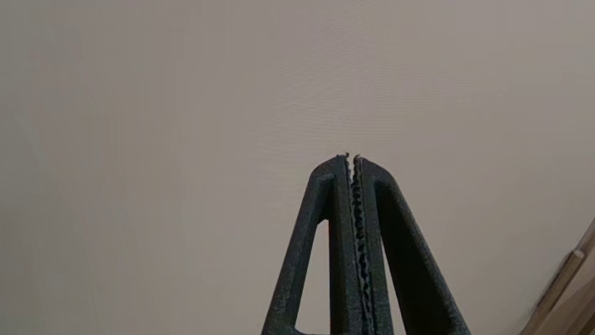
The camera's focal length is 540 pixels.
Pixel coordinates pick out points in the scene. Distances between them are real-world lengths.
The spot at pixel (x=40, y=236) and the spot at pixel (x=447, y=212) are 0.45 m apart.
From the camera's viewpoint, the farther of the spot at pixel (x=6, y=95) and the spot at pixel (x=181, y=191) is the spot at pixel (x=181, y=191).
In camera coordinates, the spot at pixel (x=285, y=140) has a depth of 0.53 m.
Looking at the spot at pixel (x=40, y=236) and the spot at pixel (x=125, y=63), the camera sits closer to the spot at pixel (x=125, y=63).
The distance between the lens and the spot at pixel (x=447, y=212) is 0.63 m.
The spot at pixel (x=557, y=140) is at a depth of 0.58 m.
